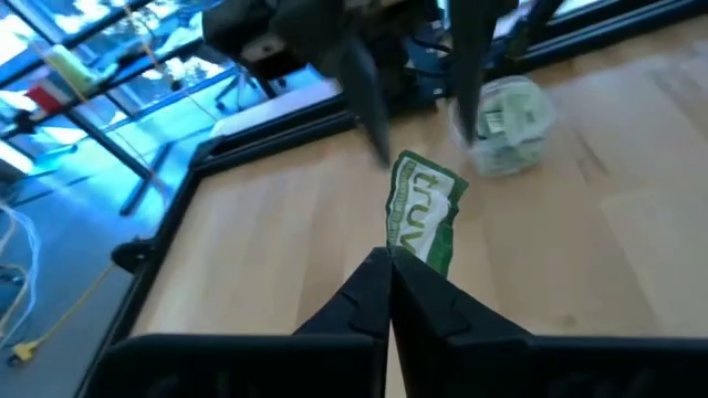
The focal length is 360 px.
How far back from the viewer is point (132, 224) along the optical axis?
93.26 inches

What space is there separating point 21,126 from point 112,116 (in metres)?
1.620

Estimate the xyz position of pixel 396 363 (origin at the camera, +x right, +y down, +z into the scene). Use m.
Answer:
(0.031, 0.126, 0.279)

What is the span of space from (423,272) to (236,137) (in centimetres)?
57.0

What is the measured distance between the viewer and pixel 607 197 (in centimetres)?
29.5

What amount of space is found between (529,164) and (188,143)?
9.662 feet

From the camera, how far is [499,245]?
0.309 meters

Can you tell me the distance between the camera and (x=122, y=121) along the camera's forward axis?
11.423ft

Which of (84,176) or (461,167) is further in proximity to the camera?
(84,176)

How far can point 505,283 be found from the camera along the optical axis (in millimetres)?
286

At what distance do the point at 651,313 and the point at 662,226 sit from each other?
72 millimetres

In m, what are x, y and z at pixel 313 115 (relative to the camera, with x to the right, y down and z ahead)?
(-0.067, -0.134, 0.549)

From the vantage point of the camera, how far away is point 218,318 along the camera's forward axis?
39.1 cm

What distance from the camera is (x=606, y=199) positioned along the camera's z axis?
0.965ft

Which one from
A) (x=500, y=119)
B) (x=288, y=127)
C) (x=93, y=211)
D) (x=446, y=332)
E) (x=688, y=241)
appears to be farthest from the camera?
(x=93, y=211)

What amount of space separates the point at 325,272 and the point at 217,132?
41.5 cm

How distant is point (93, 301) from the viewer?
1994mm

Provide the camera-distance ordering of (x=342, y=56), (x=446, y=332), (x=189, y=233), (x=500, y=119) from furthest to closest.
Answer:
1. (x=189, y=233)
2. (x=500, y=119)
3. (x=342, y=56)
4. (x=446, y=332)

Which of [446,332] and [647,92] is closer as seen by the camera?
[446,332]

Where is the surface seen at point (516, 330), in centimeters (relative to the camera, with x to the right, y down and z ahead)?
(2.8, 2.2, 6.3)

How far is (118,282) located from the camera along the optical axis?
79.12 inches

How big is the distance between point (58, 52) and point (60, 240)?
1616 mm

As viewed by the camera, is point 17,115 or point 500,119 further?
point 17,115
